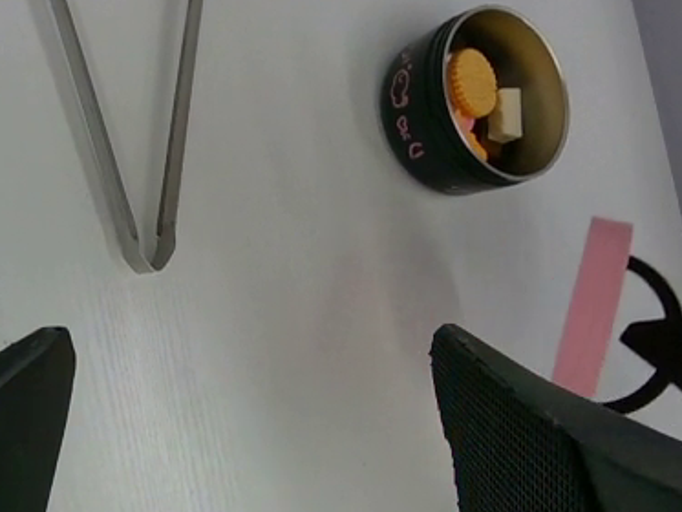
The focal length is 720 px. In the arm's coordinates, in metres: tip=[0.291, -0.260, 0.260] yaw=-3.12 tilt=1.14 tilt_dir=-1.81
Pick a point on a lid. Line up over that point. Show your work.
Lid: pixel (593, 304)
Where the gripper would land: (14, 373)
Gap right in the picture ≈ 0.249 m
Gap up in the picture ≈ 0.034 m
Picture right, in the arm's axes = (cos(yaw), sin(yaw)) = (cos(-3.12), sin(-3.12)) = (-1.000, -0.022)
Picture up, in the arm's axes = (-sin(yaw), cos(yaw)) = (0.022, -1.000)
Move = gap right × picture right + gap up × picture up = 0.249 × (-1.000, -0.022) + 0.034 × (0.022, -1.000) = (-0.248, -0.039) m
Target = tip + move = (0.291, -0.260) + (-0.248, -0.039) = (0.043, -0.299) m
Length of the move = √((-0.248)² + (-0.039)²) = 0.251 m
Lined up already (within 0.02 m)? 0.251 ≥ 0.02, so no
